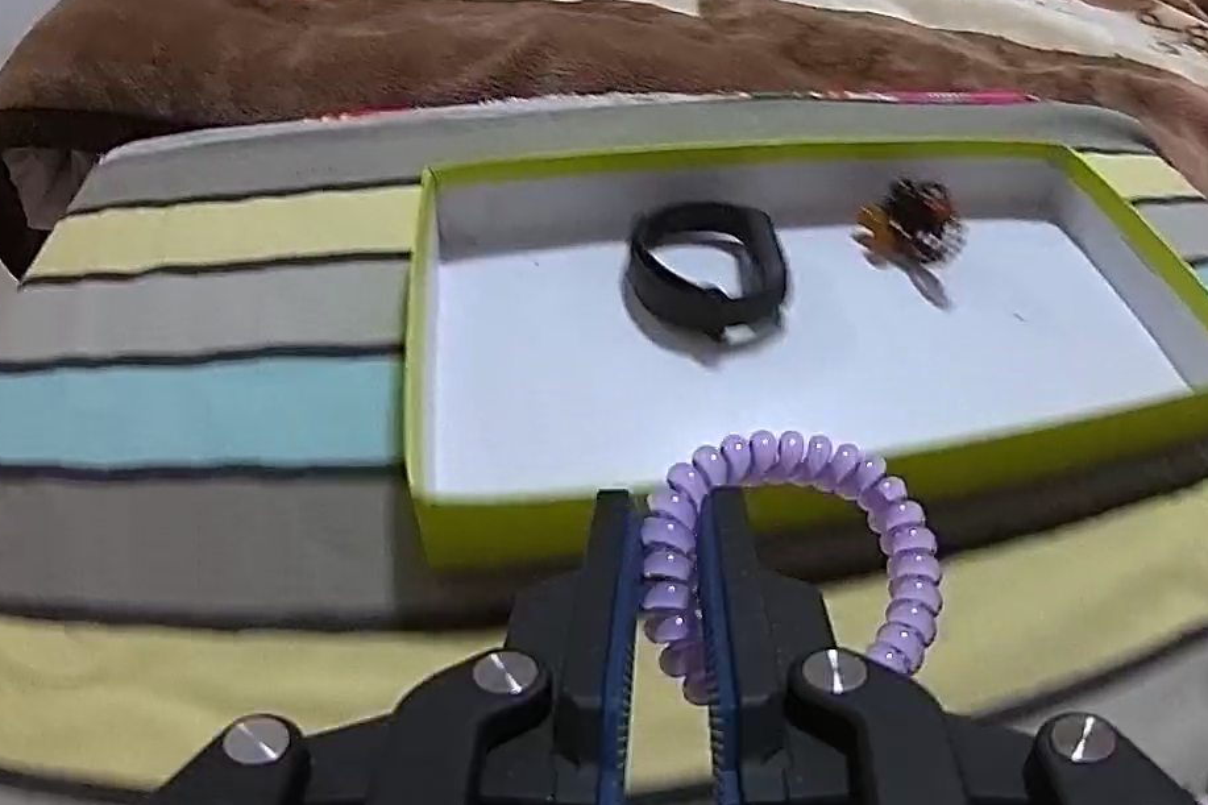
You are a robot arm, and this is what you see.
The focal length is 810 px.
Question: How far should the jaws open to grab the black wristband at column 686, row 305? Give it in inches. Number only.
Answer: 2.1

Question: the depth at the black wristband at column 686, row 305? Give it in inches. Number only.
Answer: 10.5

